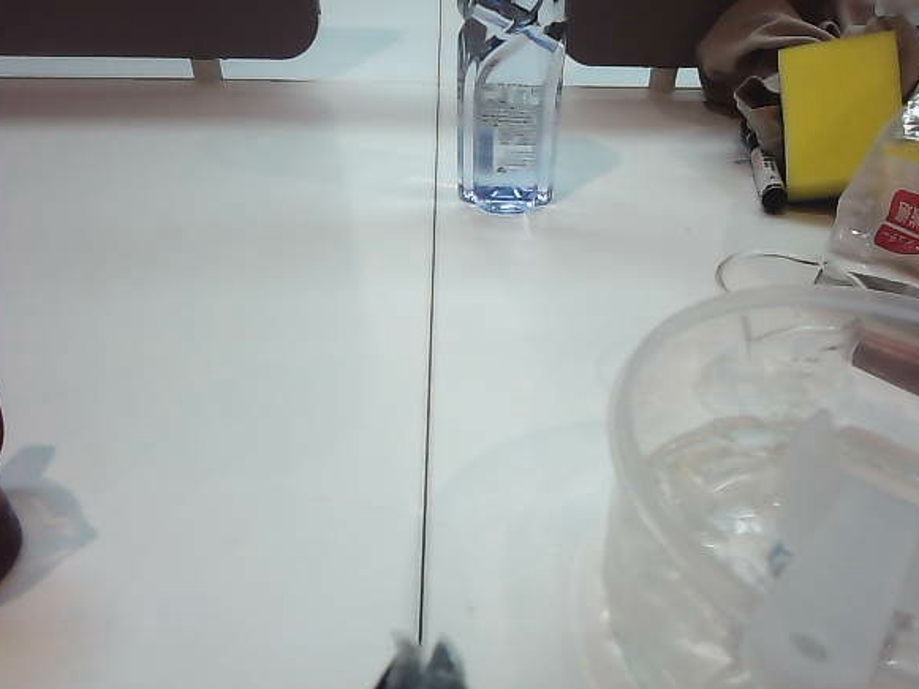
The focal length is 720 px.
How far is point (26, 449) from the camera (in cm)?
27.6
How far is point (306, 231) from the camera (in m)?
0.423
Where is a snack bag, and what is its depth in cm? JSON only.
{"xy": [913, 225], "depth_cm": 34.5}
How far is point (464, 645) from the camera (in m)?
0.219
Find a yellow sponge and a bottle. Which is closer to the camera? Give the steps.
Yellow sponge: at (842, 82), depth ≈ 45.1 cm
Bottle: at (511, 48), depth ≈ 39.2 cm
Compare the depths: 39.2 < 45.1
Closer: bottle
